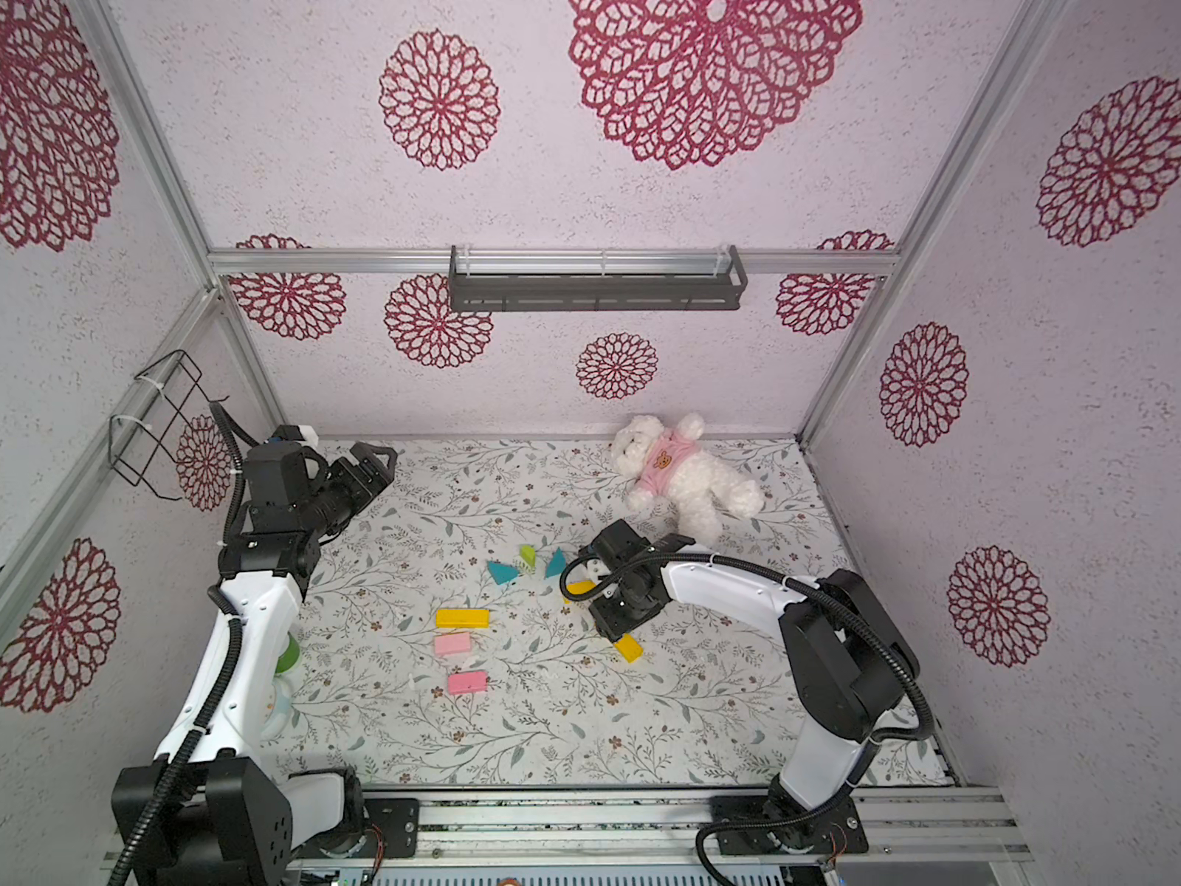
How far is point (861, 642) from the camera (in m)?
0.526
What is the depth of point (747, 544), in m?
1.060
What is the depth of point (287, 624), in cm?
53.0
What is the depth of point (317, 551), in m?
0.604
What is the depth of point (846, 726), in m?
0.492
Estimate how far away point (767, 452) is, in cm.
122.0
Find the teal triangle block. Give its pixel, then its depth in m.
(503, 574), 1.022 m
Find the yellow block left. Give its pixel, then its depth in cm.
(448, 618), 95.5 cm
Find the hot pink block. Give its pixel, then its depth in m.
(477, 683), 0.880 m
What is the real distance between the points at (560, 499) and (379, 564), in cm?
38.3
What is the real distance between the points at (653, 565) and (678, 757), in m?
0.351
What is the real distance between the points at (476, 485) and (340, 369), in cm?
36.8
